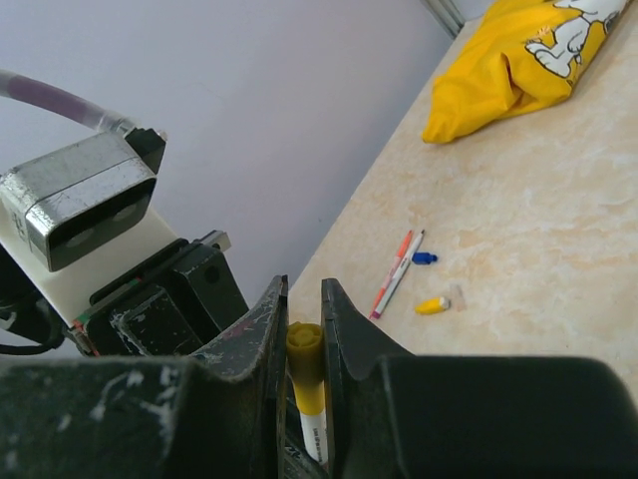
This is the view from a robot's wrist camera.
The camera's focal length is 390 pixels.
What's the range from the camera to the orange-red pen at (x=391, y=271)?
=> 52.5 cm
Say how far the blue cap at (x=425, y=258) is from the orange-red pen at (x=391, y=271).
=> 5.8 cm
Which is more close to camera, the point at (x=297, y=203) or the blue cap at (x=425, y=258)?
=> the blue cap at (x=425, y=258)
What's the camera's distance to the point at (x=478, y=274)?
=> 42.0 cm
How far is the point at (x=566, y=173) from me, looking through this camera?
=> 40.3 cm
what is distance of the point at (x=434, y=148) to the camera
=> 62.2 cm
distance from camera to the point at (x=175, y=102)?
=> 66.2 cm
